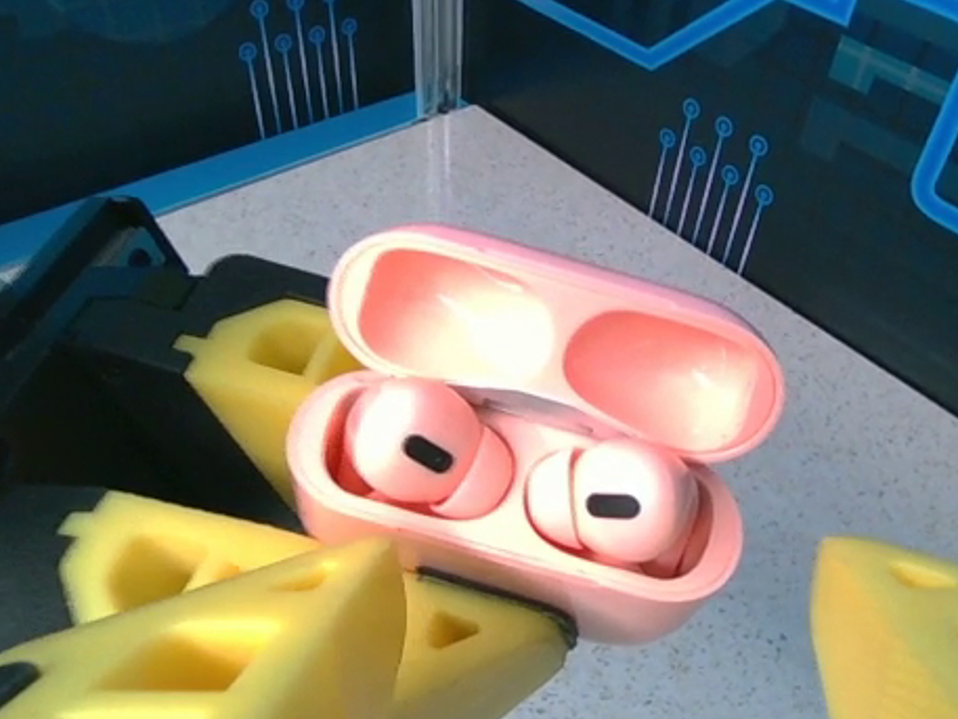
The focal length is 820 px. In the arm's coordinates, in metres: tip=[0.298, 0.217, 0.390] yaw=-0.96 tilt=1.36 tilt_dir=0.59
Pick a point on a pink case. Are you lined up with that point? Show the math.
Pink case: at (571, 353)
Where the gripper would land if it went straight down: (598, 611)
Gap right in the image ≈ -0.005 m
Gap up in the image ≈ 0.027 m
Image right, in the arm's axes = (cos(yaw), sin(yaw)) = (cos(-0.96), sin(-0.96)) = (0.574, -0.819)
Image up, in the arm's axes = (-sin(yaw), cos(yaw)) = (0.819, 0.574)
Move = gap right × image right + gap up × image up = -0.005 × (0.574, -0.819) + 0.027 × (0.819, 0.574) = (0.019, 0.020) m
New position = tip + move = (0.298, 0.217) + (0.019, 0.020) = (0.317, 0.237) m
Length of the move = √(0.019² + 0.020²) = 0.028 m
Lined up (within 0.02 m)? 0.028 ≥ 0.02, so no
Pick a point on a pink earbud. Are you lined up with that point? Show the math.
Pink earbud: at (420, 447)
Where the gripper would land if it went straight down: (598, 611)
Gap right in the image ≈ -0.024 m
Gap up in the image ≈ 0.013 m
Image right, in the arm's axes = (cos(yaw), sin(yaw)) = (cos(-0.96), sin(-0.96)) = (0.574, -0.819)
Image up, in the arm's axes = (-sin(yaw), cos(yaw)) = (0.819, 0.574)
Move = gap right × image right + gap up × image up = -0.024 × (0.574, -0.819) + 0.013 × (0.819, 0.574) = (-0.003, 0.027) m
New position = tip + move = (0.298, 0.217) + (-0.003, 0.027) = (0.295, 0.244) m
Length of the move = √((-0.003)² + 0.027²) = 0.027 m
Lined up (within 0.02 m)? 0.027 ≥ 0.02, so no
